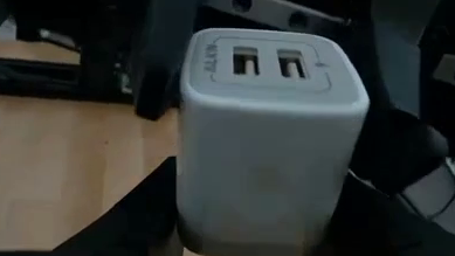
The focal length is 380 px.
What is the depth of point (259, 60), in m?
0.071
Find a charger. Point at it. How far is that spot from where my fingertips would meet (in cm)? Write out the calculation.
Where the fingertips would meet: pixel (243, 170), depth ≈ 10.9 cm
Charger: pixel (270, 147), depth ≈ 6.5 cm
Ahead = object depth - fingertip depth = 6.5 - 10.9 = -4.4 cm
Right of the fingertips ≈ 0.1 cm
Down from the fingertips ≈ -1.1 cm
Total distance = sqrt(ahead^2 + right^2 + down^2) = sqrt((-4.4)^2 + 0.1^2 + (-1.1)^2) = 4.5 cm
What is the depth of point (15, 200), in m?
0.358
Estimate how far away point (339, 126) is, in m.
0.063
